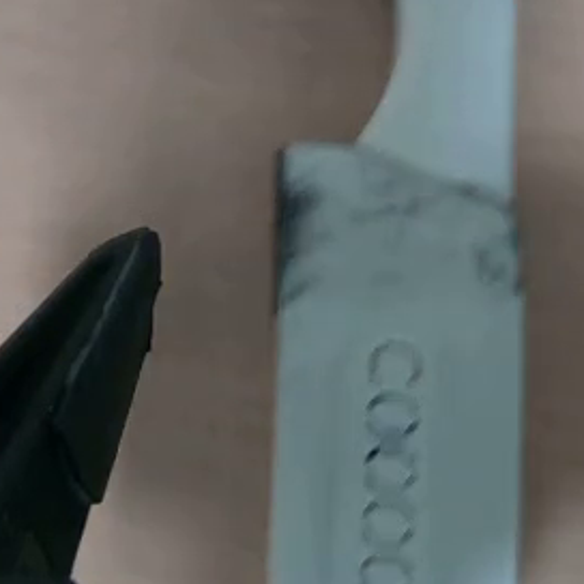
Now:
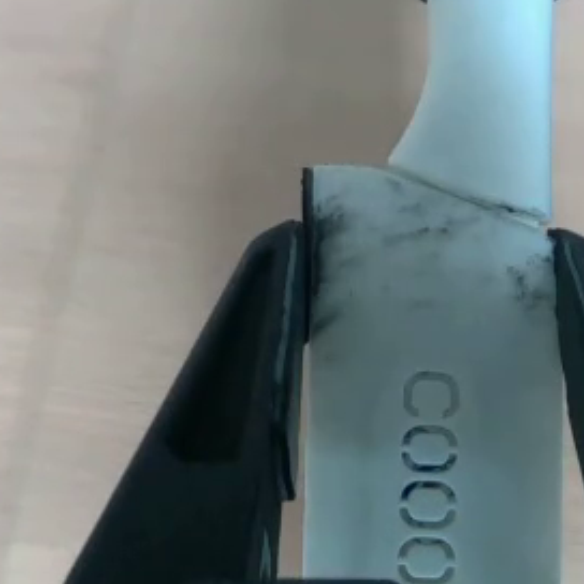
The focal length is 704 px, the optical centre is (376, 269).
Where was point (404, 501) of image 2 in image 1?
moved
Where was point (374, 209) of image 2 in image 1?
moved
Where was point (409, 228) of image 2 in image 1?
moved
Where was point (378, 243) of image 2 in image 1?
moved
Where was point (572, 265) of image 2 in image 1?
on the gripper
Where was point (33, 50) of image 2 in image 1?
out of view
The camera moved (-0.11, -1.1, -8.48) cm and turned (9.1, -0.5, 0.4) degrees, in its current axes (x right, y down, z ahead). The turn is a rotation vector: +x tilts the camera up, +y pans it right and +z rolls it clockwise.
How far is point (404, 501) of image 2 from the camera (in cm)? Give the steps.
Match in image 1: it moved, so can't triangulate
Depth by eye: about 11.2 cm
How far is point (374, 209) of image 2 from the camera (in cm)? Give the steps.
Match in image 1: it moved, so can't triangulate
Depth by eye: about 11.7 cm
